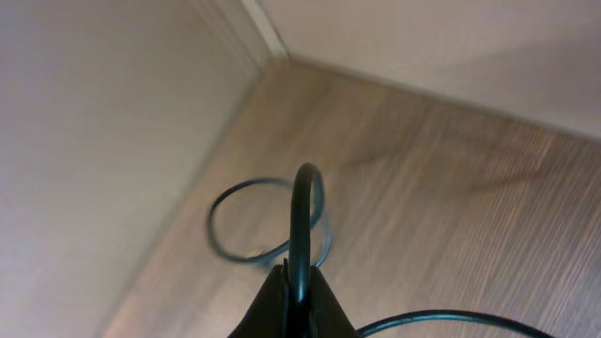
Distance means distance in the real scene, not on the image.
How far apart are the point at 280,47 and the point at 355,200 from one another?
0.248 m

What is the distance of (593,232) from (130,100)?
47.5cm

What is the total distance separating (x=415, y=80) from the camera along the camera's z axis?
0.352 meters

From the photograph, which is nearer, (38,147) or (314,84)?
(38,147)

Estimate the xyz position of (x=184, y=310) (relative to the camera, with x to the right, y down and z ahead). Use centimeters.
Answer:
(-14.4, 18.1, 38.6)

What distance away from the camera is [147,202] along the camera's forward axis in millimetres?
410

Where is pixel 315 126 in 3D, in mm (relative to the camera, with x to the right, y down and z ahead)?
(23, -56, 408)

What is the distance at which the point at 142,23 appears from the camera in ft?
1.023

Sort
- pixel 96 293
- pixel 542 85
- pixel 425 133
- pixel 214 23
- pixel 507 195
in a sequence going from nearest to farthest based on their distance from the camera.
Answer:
pixel 542 85, pixel 507 195, pixel 425 133, pixel 214 23, pixel 96 293

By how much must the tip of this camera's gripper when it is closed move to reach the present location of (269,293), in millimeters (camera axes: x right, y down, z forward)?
(-6, -5, -23)

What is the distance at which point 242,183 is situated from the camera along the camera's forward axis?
41.7 cm

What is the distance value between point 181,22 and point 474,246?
395 millimetres

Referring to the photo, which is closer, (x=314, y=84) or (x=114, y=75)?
(x=114, y=75)

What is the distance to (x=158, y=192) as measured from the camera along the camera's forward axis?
0.415 meters

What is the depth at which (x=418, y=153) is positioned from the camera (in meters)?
0.349

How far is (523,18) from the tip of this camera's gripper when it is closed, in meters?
0.259

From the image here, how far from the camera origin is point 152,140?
37.8cm

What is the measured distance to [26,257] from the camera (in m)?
0.316

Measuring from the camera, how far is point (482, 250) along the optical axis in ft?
0.974

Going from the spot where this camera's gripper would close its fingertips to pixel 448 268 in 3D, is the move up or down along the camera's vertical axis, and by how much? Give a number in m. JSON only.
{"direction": "down", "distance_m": 0.065}

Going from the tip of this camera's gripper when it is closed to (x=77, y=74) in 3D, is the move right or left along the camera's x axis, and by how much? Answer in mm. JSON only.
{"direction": "left", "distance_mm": 209}

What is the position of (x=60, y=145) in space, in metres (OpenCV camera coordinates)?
(-0.235, -0.022, 0.300)

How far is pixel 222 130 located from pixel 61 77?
211mm

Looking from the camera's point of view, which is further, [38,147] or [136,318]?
[136,318]

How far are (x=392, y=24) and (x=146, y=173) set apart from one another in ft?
1.100

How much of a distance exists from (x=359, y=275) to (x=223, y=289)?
0.169m

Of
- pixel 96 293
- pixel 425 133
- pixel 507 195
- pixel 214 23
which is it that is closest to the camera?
pixel 507 195
